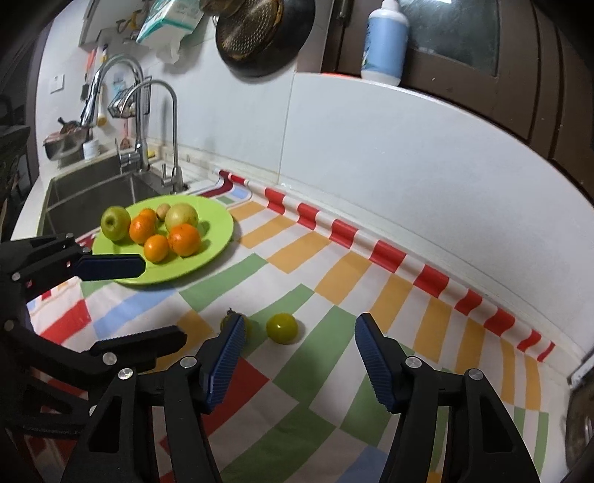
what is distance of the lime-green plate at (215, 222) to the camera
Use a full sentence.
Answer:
Seen from the camera, the lime-green plate at (215, 222) lies at a depth of 32.6 cm.
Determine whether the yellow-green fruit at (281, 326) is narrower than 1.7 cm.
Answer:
No
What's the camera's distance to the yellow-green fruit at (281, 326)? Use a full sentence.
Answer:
The estimated depth of the yellow-green fruit at (281, 326) from the camera is 19.6 cm.
